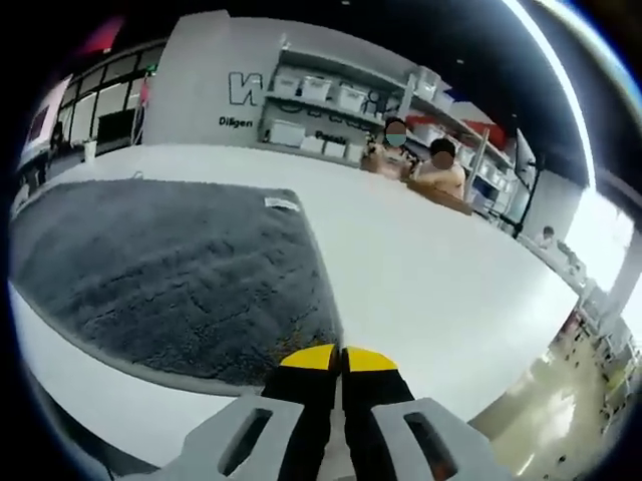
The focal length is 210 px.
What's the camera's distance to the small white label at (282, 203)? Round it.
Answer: Around 12 inches.
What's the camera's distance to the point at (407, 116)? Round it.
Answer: Around 100 inches.
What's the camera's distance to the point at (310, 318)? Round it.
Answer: Around 5 inches.
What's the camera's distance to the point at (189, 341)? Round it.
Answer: Around 4 inches.
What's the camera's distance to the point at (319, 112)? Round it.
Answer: Around 92 inches.
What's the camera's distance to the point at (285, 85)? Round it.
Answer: Around 67 inches.
